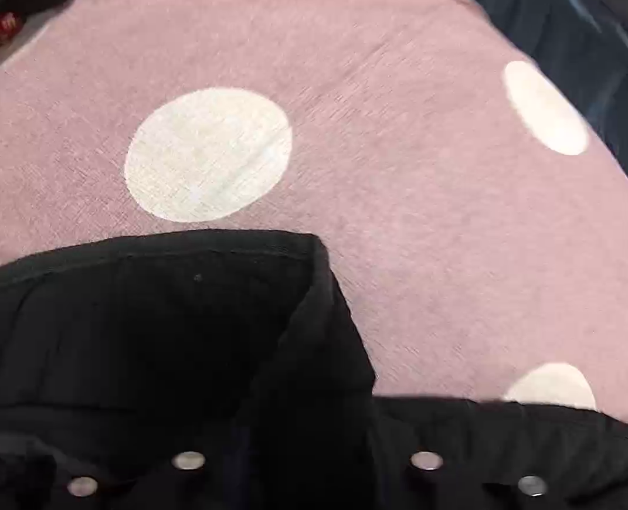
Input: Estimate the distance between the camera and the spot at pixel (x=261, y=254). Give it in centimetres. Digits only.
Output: 13.3
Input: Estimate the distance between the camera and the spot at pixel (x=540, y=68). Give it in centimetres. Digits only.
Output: 19.1
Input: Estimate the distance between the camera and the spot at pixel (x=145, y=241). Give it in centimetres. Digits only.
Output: 13.6
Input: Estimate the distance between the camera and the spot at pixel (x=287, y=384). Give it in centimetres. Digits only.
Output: 11.7
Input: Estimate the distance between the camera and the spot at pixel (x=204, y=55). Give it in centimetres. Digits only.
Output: 16.3
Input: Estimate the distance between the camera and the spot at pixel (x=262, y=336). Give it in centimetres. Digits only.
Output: 12.5
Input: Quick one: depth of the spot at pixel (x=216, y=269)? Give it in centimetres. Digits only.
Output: 13.1
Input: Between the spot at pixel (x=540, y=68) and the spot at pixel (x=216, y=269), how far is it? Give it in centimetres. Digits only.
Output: 24.5
